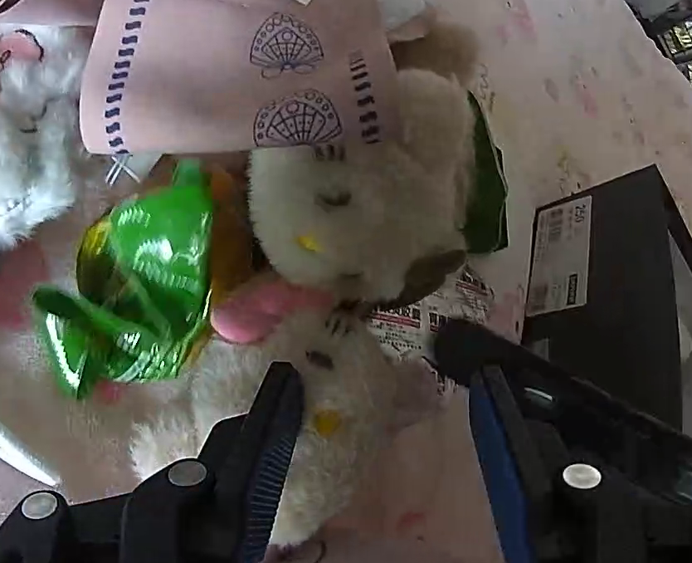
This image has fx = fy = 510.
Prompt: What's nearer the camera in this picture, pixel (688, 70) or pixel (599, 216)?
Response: Closer: pixel (599, 216)

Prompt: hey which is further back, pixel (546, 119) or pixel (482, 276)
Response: That's pixel (546, 119).

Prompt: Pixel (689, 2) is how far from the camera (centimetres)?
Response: Looks like 140.0 centimetres.

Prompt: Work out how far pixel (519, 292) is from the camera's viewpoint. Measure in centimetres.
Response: Roughly 30.1 centimetres from the viewpoint.

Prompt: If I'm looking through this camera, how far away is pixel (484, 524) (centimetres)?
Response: Its depth is about 23.6 centimetres.

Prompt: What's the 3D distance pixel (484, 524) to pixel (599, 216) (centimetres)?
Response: Close to 22.2 centimetres.

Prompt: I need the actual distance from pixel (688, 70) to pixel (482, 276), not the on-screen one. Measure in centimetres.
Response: ~205.1 centimetres

